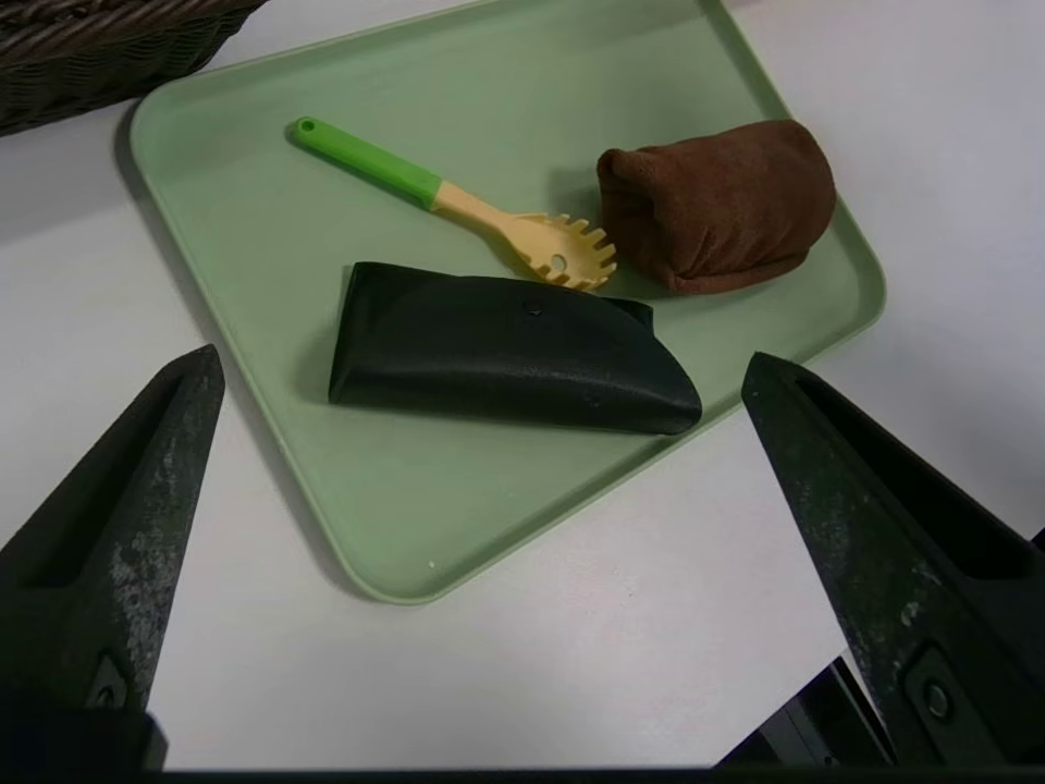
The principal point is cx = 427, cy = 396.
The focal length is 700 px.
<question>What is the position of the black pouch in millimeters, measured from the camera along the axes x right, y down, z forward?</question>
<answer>23, -22, 311</answer>
